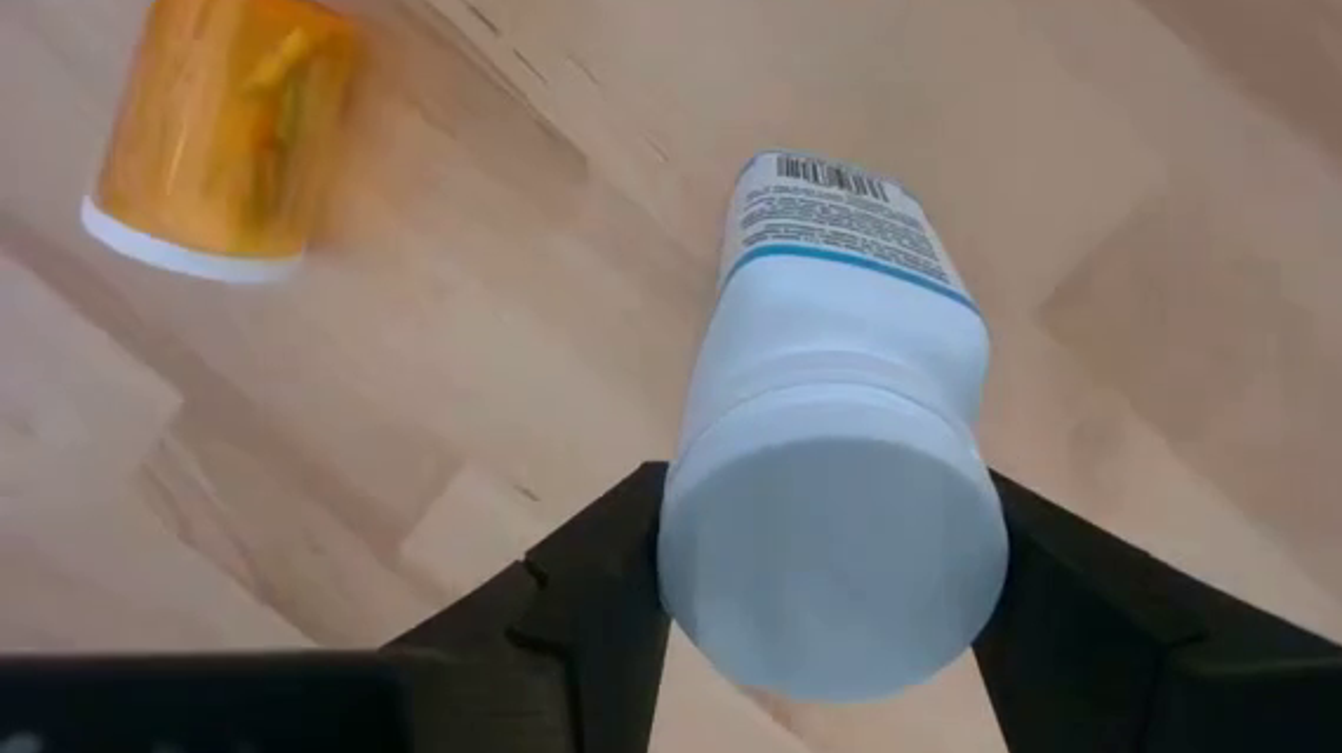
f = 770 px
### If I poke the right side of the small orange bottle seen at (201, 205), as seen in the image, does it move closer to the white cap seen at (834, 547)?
No.

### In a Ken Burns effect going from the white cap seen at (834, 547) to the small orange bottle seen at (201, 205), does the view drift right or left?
Left.

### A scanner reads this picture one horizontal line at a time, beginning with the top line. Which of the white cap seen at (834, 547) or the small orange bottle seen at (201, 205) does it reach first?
The small orange bottle.

